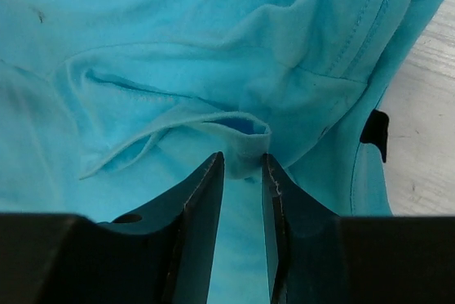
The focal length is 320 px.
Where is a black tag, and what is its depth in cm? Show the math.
Location: (375, 133)
Edge pixels: (361, 134), (387, 136)
Apparent size = sqrt((387 - 361)**2 + (136 - 134)**2) = 26 px
Physical size ~ 1.2 cm
Distance from the camera = focal length * physical size / apparent size = 320 * 1.2 / 26 = 14.8 cm
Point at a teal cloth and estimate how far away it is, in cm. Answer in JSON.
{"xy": [231, 133], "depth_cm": 16.3}
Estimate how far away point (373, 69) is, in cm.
14.1
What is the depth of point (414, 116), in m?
0.156
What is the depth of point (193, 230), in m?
0.082
